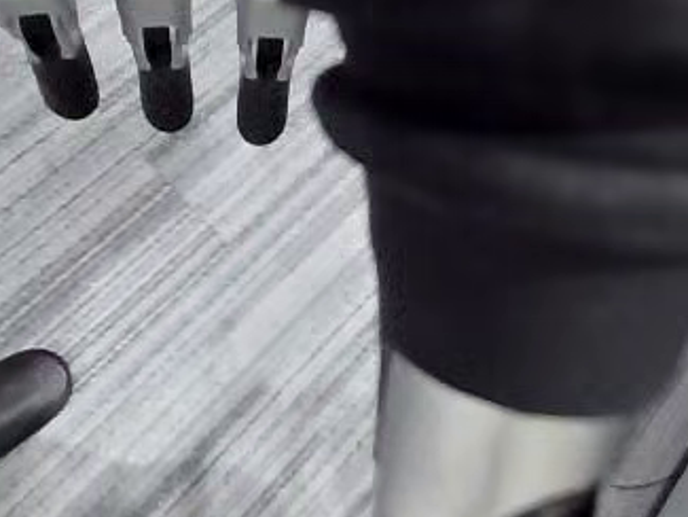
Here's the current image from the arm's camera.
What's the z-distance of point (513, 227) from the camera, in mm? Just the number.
55
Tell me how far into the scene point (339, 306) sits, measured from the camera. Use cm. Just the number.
62.4
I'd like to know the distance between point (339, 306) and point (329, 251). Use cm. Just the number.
5.5
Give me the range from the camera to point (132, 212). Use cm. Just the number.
57.8
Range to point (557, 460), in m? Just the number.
0.072
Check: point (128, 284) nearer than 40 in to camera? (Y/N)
Y
